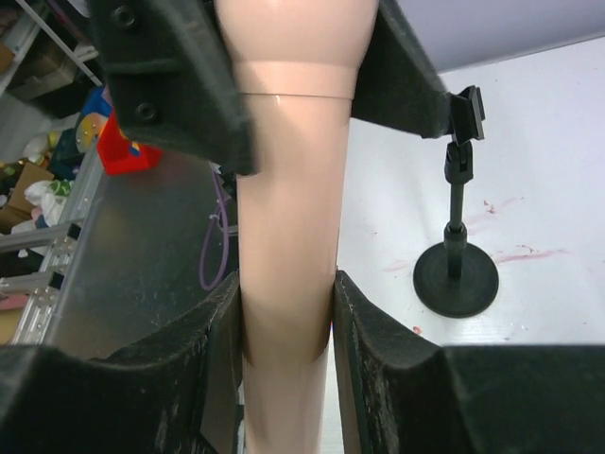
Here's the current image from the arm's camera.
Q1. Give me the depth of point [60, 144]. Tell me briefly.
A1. Estimated at 218.2 centimeters.

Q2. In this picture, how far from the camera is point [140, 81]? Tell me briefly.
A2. 11.1 centimeters.

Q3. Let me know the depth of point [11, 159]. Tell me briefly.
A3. Around 238.4 centimeters.

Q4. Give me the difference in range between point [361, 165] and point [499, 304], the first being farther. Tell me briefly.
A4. I'd say 18.1 centimeters.

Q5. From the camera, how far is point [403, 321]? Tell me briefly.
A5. The depth is 50.8 centimeters.

